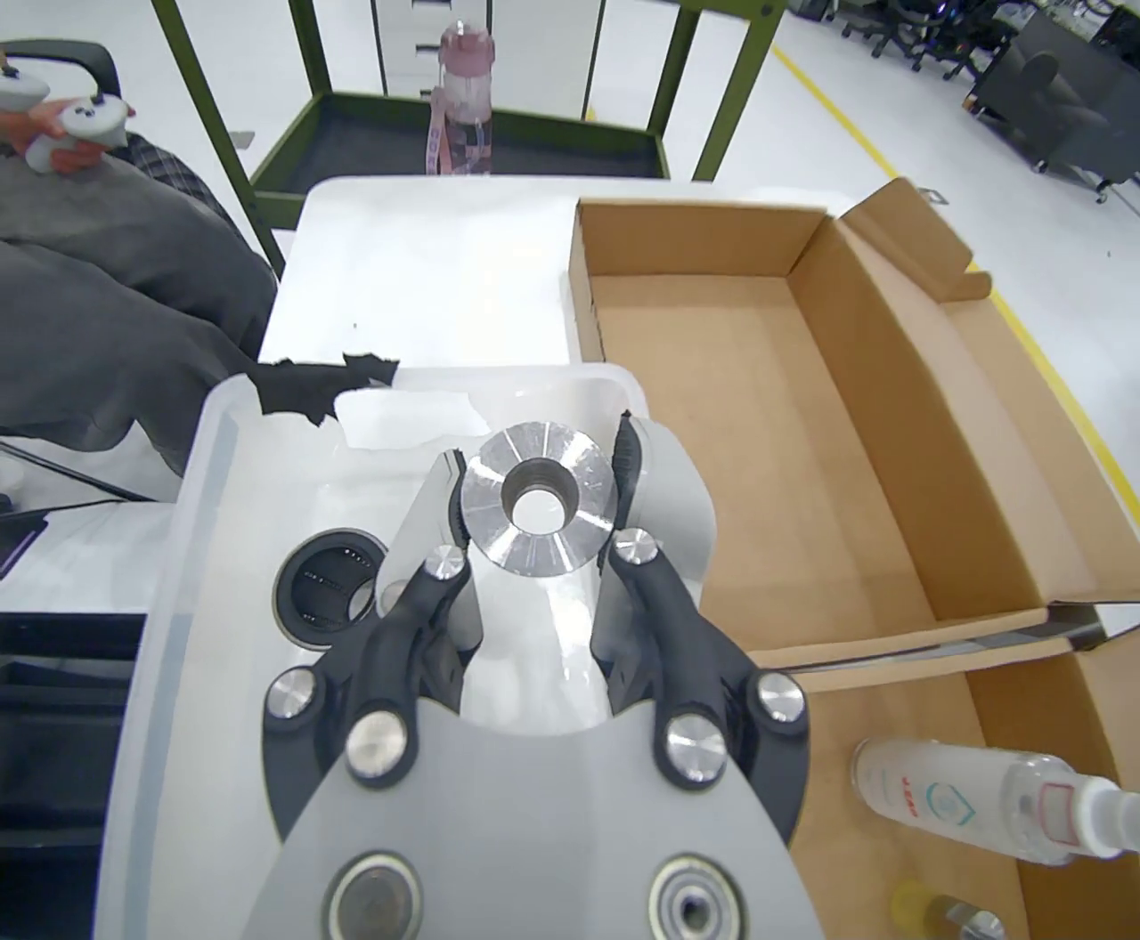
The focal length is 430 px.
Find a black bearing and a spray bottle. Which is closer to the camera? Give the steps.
Black bearing: at (327, 580), depth ≈ 19.3 cm
Spray bottle: at (973, 801), depth ≈ 14.5 cm
Comparison: 14.5 < 19.3
Answer: spray bottle
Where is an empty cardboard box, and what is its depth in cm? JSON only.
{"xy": [755, 430], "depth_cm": 30.7}
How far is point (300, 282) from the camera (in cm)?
35.0
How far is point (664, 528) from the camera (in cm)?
9.7
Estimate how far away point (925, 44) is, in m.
2.725
